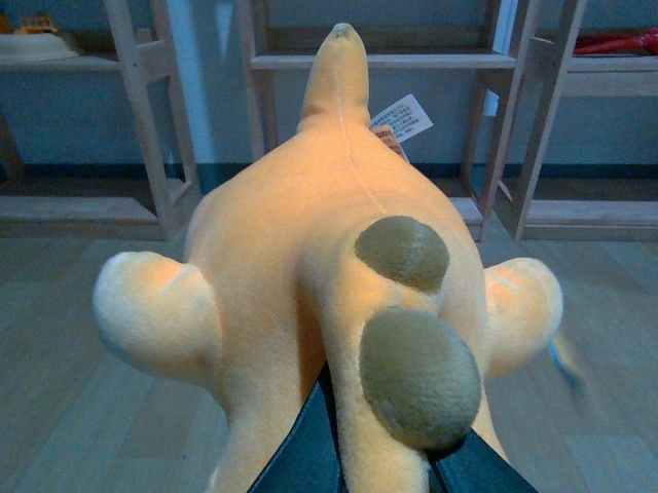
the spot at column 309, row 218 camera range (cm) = 12
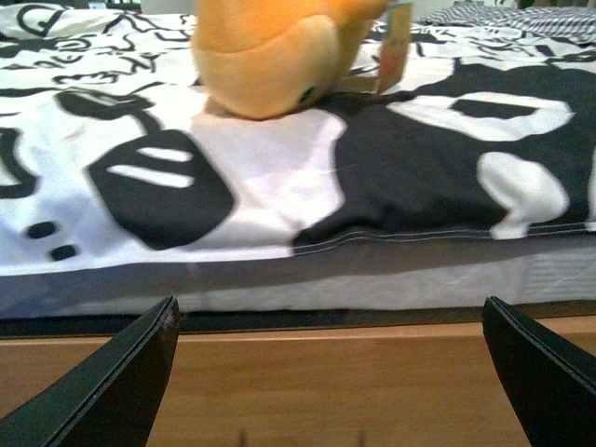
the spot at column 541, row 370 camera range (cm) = 8
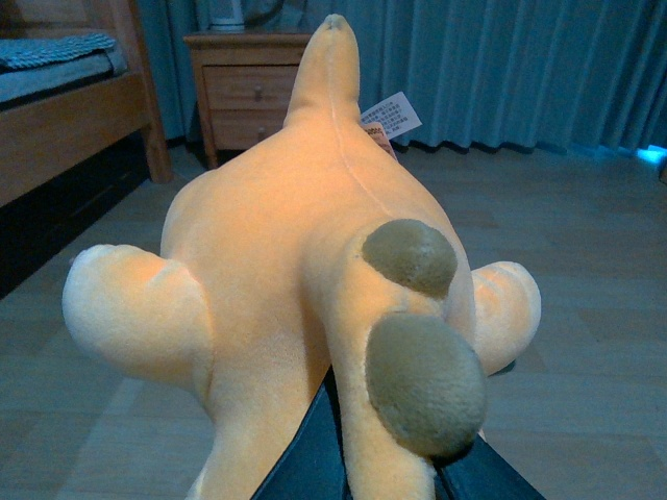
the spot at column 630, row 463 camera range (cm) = 63
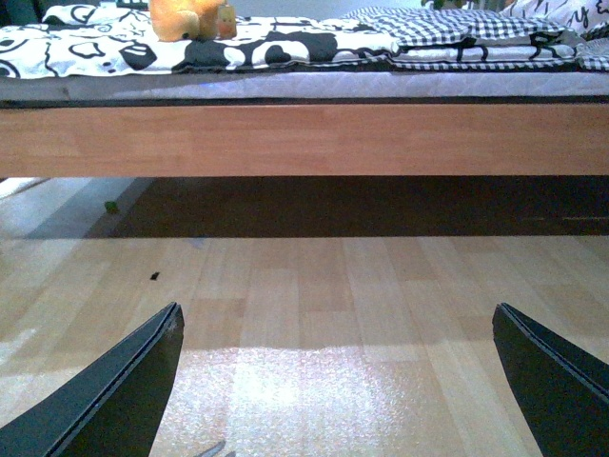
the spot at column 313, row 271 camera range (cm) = 99
